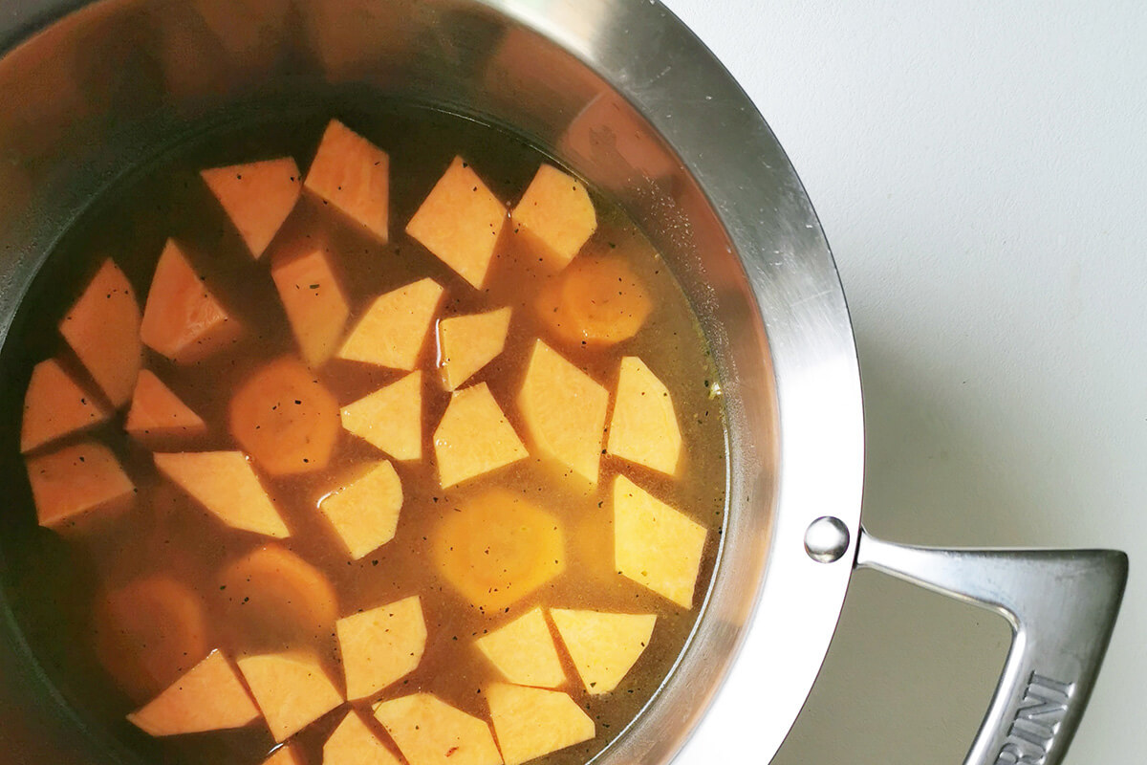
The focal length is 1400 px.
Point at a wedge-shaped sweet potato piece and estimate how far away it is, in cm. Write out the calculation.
Pixel: (107, 333)
Endpoints: (103, 262), (117, 408)
Size in the image = sqrt((117 - 103)**2 + (408 - 262)**2) = 147 px
Physical size ~ 4.0 cm
Distance = focal length * physical size / size in the image = 1400 * 4.0 / 147 = 38.1 cm
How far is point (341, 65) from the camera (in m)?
0.38
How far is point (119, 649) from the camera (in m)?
0.38
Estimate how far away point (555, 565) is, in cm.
37.5
